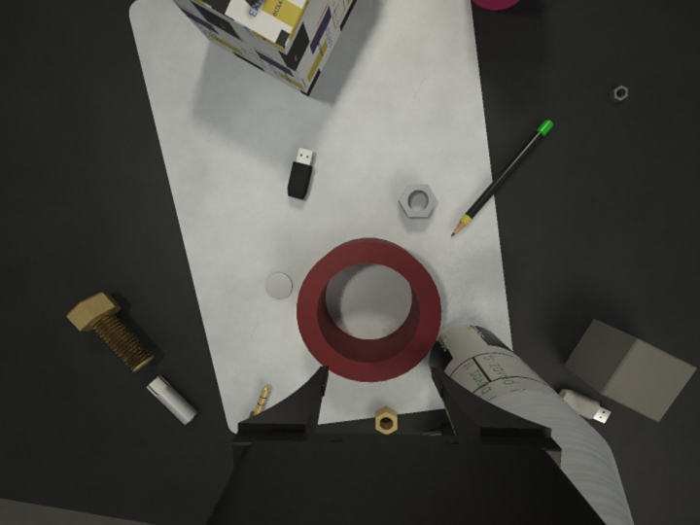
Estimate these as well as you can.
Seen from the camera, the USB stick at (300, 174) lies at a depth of 26.8 centimetres.
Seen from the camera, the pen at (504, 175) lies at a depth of 26.1 centimetres.
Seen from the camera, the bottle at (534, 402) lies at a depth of 15.7 centimetres.
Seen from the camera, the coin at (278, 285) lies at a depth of 29.0 centimetres.
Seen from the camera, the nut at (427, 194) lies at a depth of 26.1 centimetres.
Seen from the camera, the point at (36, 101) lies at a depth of 28.5 centimetres.
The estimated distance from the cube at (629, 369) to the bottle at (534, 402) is 13.8 centimetres.
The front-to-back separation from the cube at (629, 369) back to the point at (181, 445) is 8.6 centimetres.
